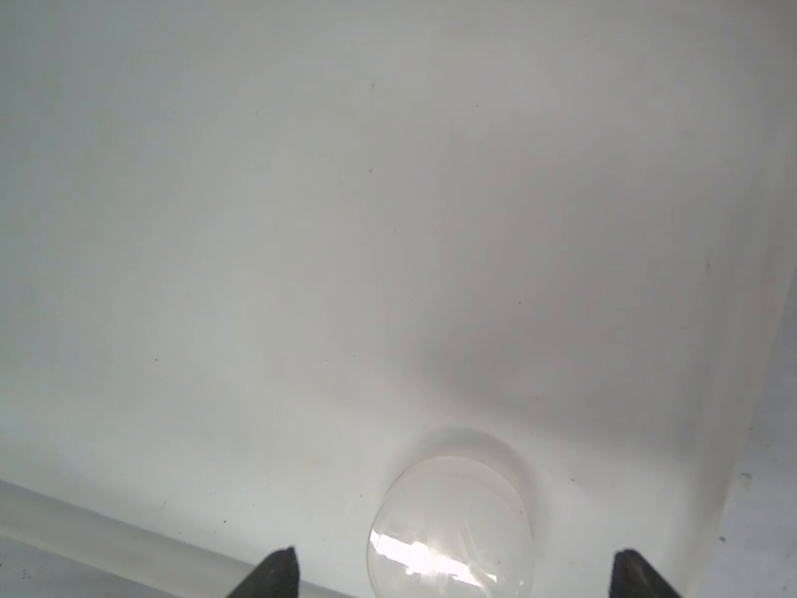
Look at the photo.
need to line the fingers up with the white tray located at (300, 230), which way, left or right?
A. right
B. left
B. left
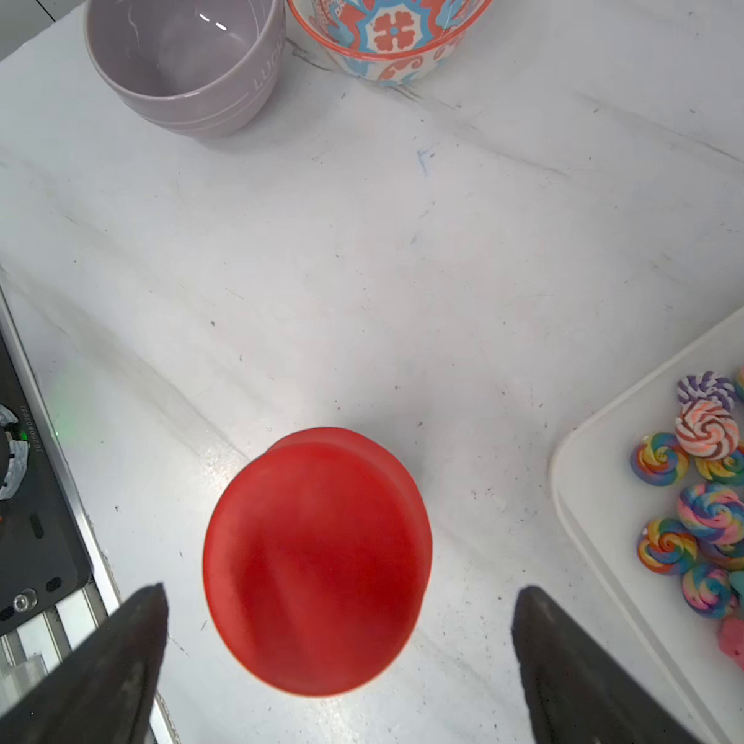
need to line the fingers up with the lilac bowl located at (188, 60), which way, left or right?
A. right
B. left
B. left
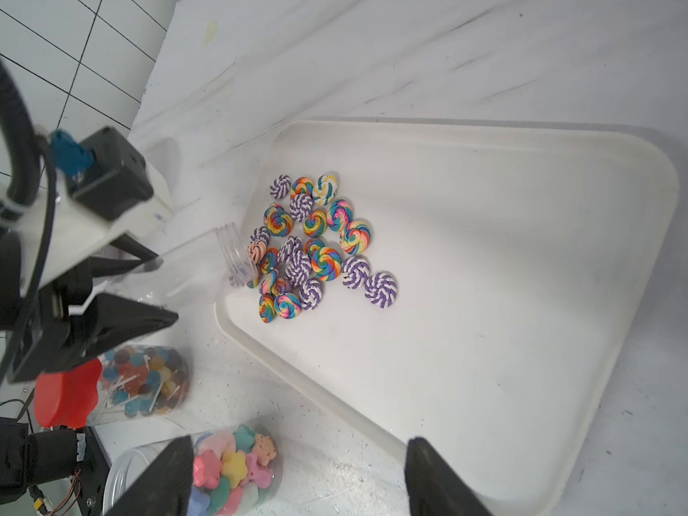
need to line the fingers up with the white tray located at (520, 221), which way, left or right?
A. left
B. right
B. right
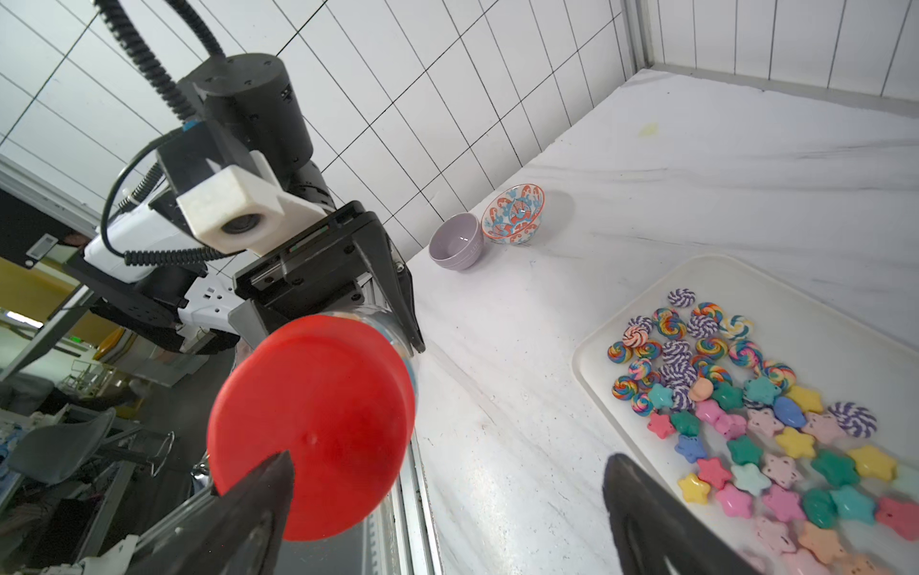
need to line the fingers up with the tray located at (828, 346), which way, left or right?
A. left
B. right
B. right
